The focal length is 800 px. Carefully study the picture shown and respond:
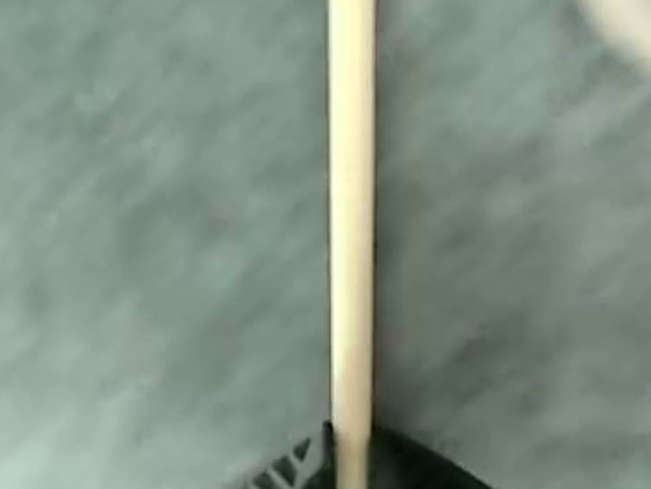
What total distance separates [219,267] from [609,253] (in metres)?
0.06

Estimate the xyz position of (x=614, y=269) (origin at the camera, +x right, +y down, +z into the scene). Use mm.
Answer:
(41, 3, 112)

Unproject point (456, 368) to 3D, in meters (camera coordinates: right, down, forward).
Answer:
(0.020, 0.019, 0.120)

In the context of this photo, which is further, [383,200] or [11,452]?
[11,452]

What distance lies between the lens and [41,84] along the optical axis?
0.12 m

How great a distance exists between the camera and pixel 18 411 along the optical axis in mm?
135

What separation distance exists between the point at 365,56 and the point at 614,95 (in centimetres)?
3.4

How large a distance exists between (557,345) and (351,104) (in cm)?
4.6

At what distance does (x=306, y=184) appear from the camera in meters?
0.12

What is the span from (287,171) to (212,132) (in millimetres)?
12

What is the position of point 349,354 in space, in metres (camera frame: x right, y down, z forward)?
(0.004, 0.017, 0.120)

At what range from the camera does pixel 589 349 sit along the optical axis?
11.5 cm

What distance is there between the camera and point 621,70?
10.6 centimetres

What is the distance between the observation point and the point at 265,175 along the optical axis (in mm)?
119

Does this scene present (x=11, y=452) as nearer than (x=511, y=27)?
No

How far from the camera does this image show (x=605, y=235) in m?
0.11

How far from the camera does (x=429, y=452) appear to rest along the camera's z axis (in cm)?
11.9

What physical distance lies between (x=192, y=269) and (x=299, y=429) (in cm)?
3.0

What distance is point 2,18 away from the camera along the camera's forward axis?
0.397ft

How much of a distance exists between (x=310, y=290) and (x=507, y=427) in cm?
3.7
